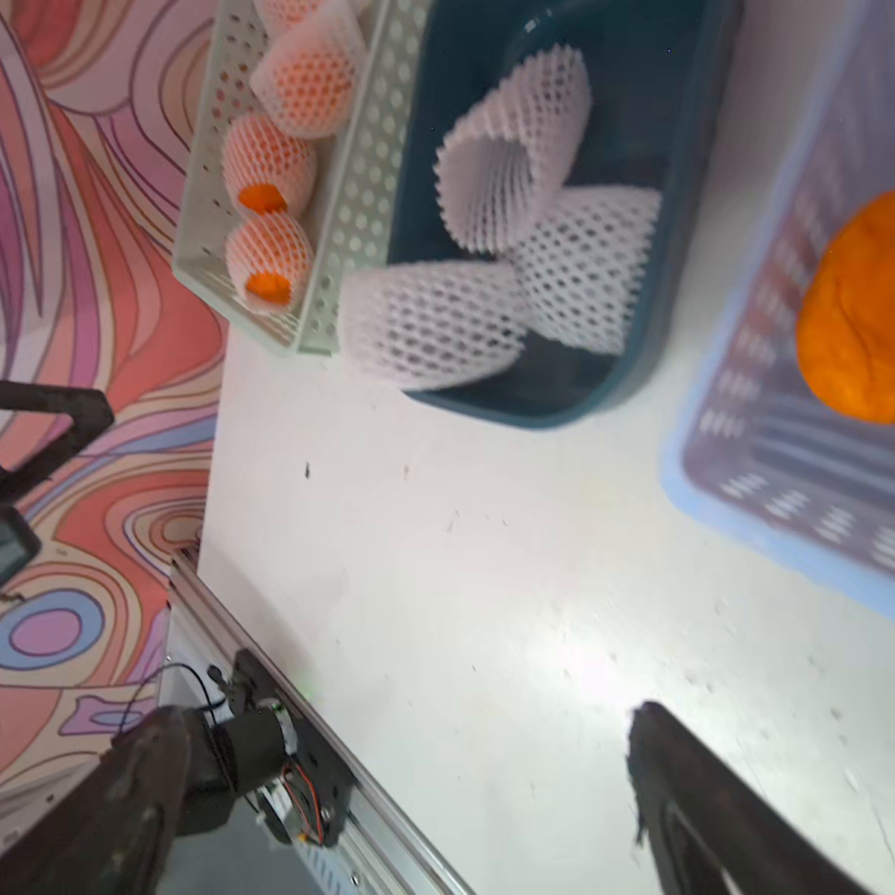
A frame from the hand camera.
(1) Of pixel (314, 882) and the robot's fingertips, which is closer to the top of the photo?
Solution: The robot's fingertips
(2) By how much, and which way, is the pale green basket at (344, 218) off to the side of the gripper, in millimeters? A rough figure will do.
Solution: Left: 50 millimeters
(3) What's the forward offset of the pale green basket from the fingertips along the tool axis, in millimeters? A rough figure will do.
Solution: ~308 millimeters
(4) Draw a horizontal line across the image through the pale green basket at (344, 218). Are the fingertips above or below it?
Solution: Below
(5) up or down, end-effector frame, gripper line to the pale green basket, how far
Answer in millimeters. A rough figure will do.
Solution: Up: 65 millimeters
